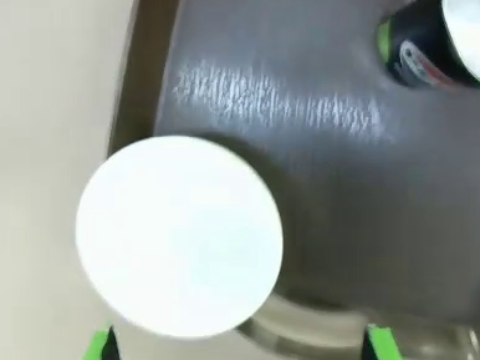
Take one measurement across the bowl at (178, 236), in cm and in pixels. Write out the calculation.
True span ≈ 11.3 cm
Edges: (75, 237), (282, 237)
Span in the image = 282 - 75 = 207 px
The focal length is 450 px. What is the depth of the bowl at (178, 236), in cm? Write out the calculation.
Distance from the camera = focal length · true span / span in the image = 450 · 11.3 / 207 = 24.6 cm
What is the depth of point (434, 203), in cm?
26.1
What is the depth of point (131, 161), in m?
0.226
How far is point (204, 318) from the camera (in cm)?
24.3
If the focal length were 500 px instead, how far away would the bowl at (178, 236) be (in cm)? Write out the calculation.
Distance from the camera = focal length · true span / span in the image = 500 · 11.3 / 207 = 27.3 cm
